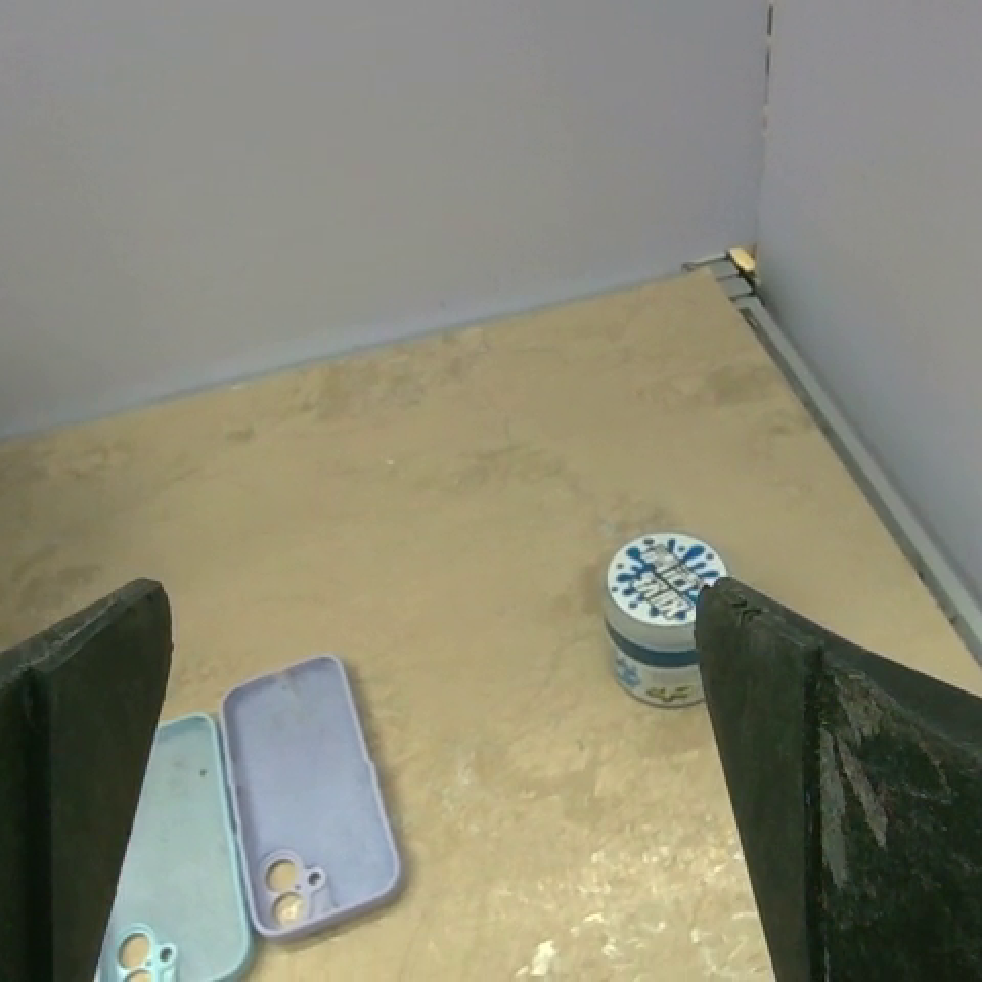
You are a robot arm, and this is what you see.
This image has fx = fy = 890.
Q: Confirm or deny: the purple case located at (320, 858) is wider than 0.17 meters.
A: nope
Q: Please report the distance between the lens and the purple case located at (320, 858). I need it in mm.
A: 443 millimeters
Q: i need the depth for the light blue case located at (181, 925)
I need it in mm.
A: 432 millimeters
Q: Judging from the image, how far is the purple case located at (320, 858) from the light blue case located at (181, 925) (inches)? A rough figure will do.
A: 3 inches
